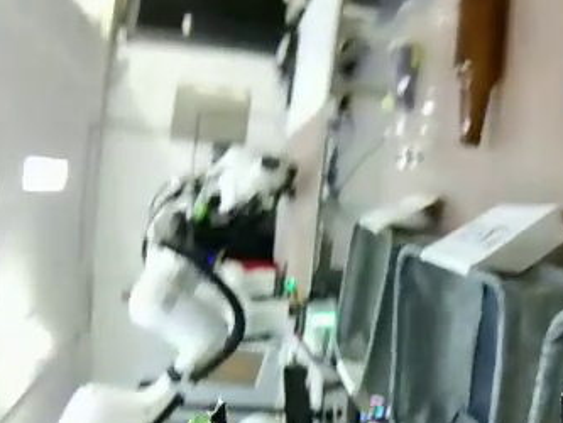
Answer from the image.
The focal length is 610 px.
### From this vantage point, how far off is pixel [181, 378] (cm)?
It's 109.8 cm away.

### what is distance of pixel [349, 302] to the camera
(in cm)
Looks like 102.6 cm.

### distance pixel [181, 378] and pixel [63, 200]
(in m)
roughly 4.331 m

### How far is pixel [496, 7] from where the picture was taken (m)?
About 0.663 m.

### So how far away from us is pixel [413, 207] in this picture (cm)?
84.7 cm or so.

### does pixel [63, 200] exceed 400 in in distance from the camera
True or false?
False.

